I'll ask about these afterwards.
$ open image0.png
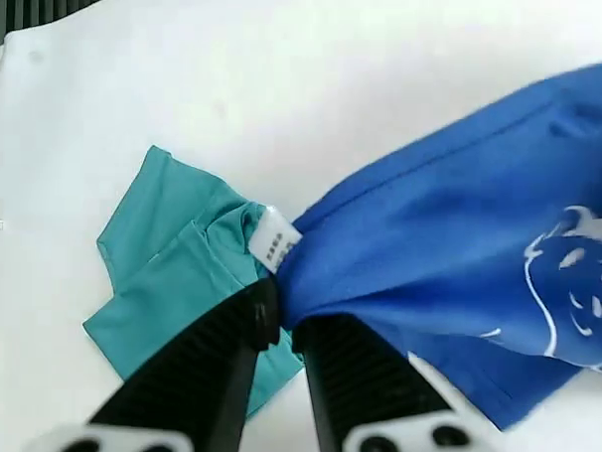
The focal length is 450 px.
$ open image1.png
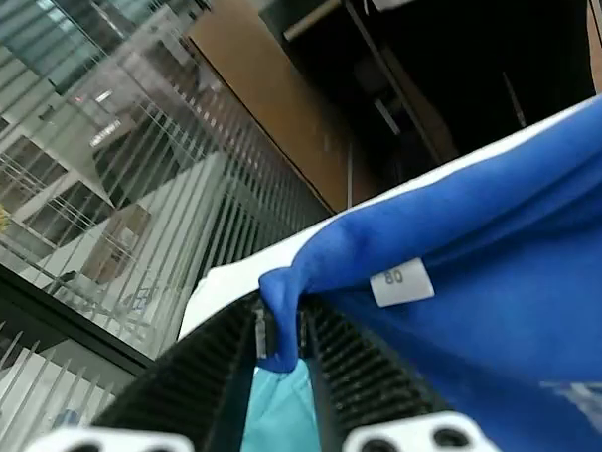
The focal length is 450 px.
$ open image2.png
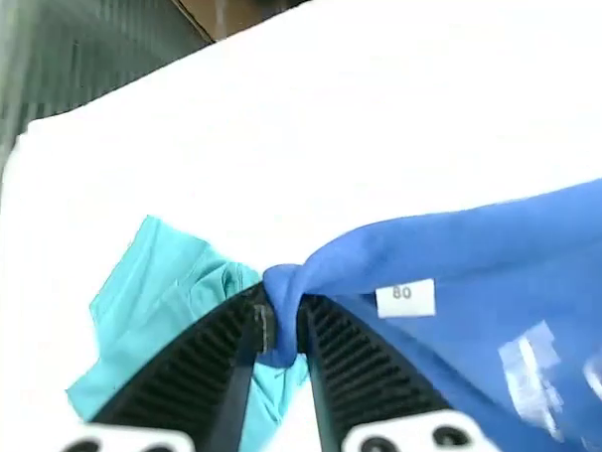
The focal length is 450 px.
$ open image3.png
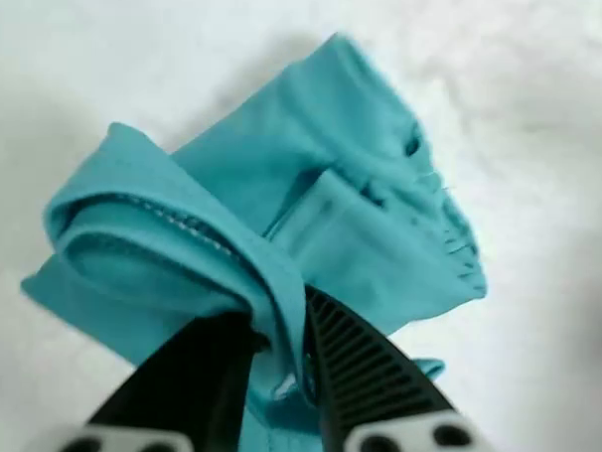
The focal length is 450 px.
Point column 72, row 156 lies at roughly 19 centimetres from the camera.
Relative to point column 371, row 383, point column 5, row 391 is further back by 16 centimetres.
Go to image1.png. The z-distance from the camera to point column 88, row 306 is 62 centimetres.
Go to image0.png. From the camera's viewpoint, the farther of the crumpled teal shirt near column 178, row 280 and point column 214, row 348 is the crumpled teal shirt near column 178, row 280.
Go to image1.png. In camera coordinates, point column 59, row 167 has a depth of 67 centimetres.
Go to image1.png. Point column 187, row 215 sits 84 centimetres from the camera.
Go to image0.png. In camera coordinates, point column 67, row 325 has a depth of 40 centimetres.
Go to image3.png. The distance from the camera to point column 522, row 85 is 17 centimetres.
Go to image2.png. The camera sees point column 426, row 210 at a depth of 32 centimetres.
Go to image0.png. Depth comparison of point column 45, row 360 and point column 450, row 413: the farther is point column 45, row 360.
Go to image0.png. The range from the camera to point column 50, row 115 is 43 centimetres.
